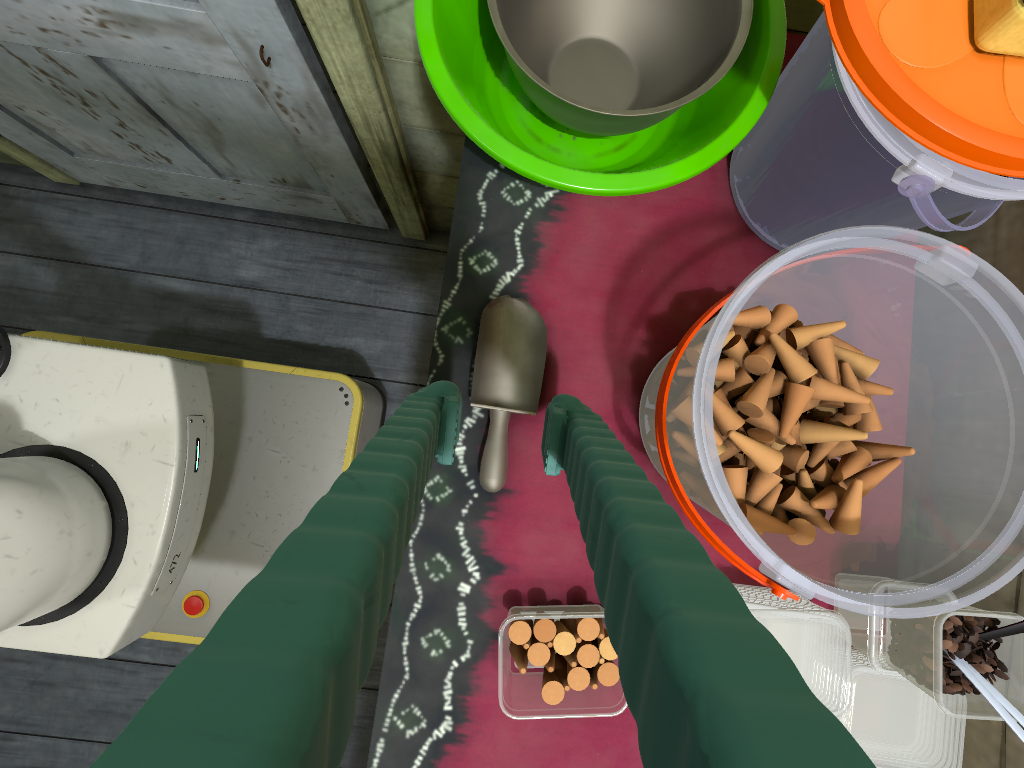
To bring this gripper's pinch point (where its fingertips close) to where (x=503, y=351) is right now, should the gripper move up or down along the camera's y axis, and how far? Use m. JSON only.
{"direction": "up", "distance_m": 0.056}

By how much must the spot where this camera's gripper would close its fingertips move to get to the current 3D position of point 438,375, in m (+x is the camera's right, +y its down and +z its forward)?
(-0.058, -0.035, 0.109)

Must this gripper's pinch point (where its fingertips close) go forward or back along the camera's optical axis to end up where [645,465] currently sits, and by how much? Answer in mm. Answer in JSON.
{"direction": "forward", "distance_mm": 111}

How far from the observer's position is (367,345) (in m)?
1.167

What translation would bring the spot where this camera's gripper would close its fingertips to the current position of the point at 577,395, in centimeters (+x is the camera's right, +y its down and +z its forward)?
(6.5, -1.7, 11.4)

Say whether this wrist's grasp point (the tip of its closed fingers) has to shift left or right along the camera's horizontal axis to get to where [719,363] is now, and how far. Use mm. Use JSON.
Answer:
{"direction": "right", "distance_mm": 151}

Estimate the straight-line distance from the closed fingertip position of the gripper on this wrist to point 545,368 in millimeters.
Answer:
127

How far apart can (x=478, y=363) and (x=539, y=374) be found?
0.174 feet

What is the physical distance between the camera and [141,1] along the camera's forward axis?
57.2 cm

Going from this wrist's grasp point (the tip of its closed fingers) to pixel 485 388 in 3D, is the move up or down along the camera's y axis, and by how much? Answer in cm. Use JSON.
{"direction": "up", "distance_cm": 2.3}

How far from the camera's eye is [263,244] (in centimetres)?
117.6

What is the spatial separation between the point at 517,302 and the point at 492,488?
0.538 ft

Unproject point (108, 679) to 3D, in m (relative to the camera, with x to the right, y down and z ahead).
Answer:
(-0.927, 0.679, 1.070)

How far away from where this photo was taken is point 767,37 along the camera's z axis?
361mm

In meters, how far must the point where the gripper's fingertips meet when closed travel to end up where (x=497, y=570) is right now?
0.164

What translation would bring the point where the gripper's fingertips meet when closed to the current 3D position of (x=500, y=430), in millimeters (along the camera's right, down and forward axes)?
(-3, 11, 82)

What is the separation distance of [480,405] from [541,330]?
0.087 meters

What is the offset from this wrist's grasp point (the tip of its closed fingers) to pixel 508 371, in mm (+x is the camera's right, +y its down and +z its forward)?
(3, -38, 109)

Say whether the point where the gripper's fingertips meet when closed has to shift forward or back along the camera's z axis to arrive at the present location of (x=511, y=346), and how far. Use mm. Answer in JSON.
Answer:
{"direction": "forward", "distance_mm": 111}

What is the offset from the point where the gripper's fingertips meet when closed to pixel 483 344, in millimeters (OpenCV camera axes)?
(-18, -61, 95)
